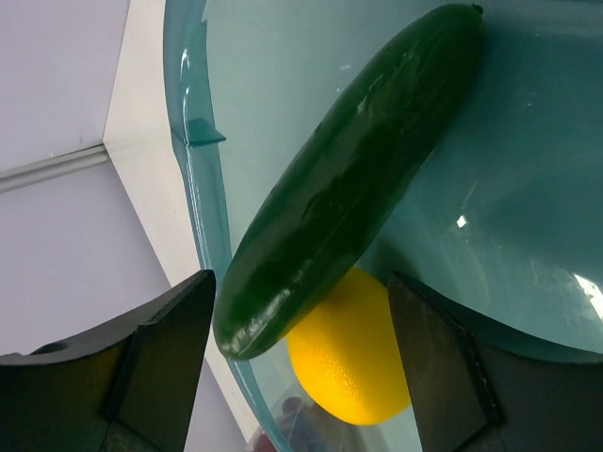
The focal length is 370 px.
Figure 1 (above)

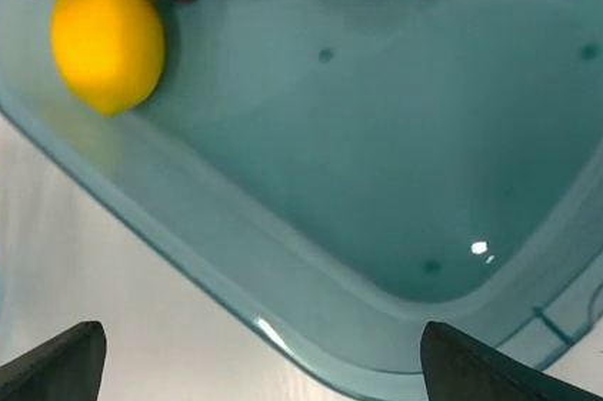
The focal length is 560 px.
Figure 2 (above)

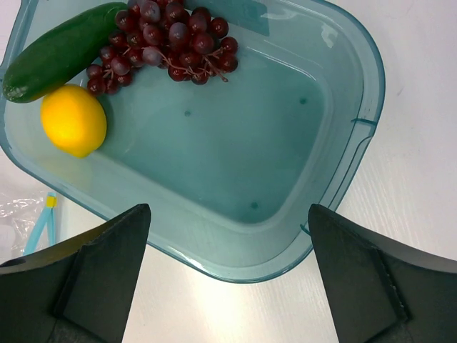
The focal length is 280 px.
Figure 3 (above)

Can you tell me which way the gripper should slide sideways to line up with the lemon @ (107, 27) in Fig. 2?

left

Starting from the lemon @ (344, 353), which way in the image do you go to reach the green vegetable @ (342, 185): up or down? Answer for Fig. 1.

up

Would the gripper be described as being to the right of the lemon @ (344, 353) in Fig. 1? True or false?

false

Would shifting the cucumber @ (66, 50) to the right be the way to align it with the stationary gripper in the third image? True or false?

true

